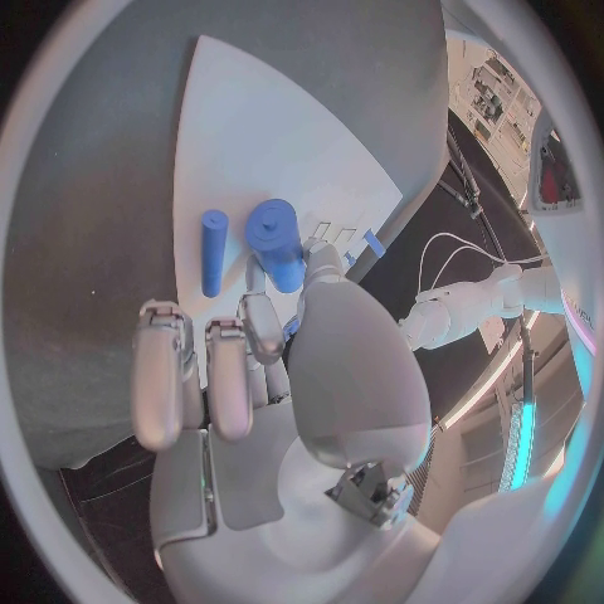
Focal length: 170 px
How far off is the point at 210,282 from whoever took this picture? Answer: 3.9 inches.
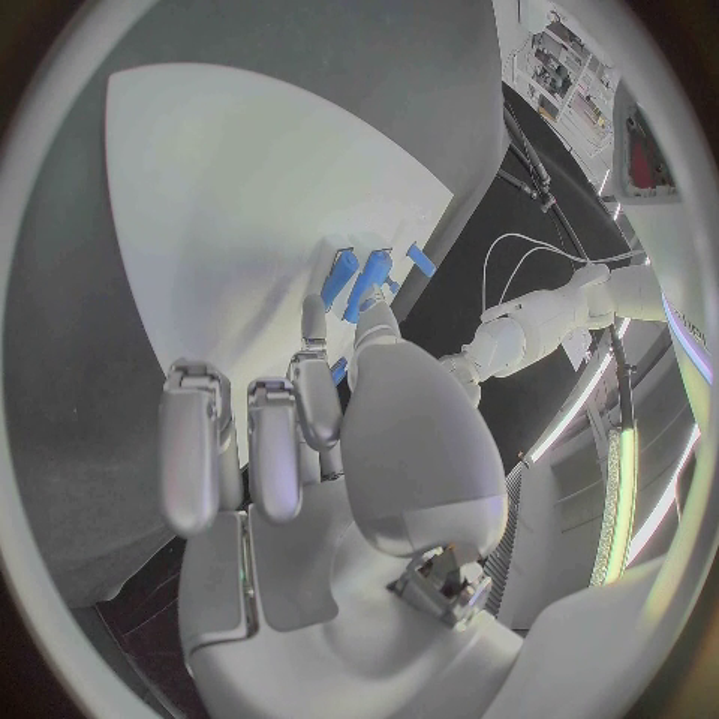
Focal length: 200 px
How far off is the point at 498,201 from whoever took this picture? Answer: 19.8 inches.
